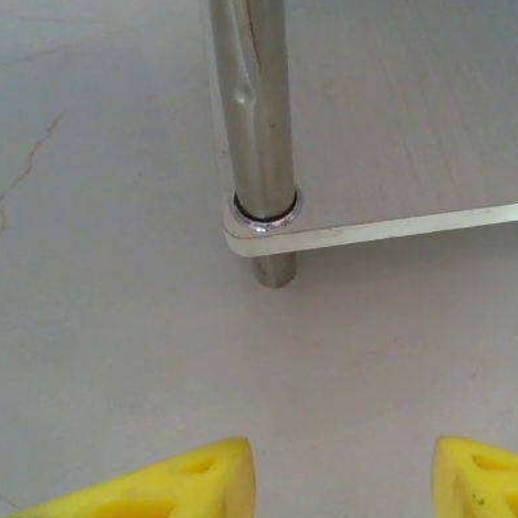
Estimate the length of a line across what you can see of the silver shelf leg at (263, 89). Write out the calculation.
True size ≈ 2.1 cm
Endpoints: (221, 92), (289, 88)
Size in pixels = √((289 - 221)² + (92 - 88)²) = 68 px
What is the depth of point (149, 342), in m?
0.262
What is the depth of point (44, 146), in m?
0.317
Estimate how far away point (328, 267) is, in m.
0.287
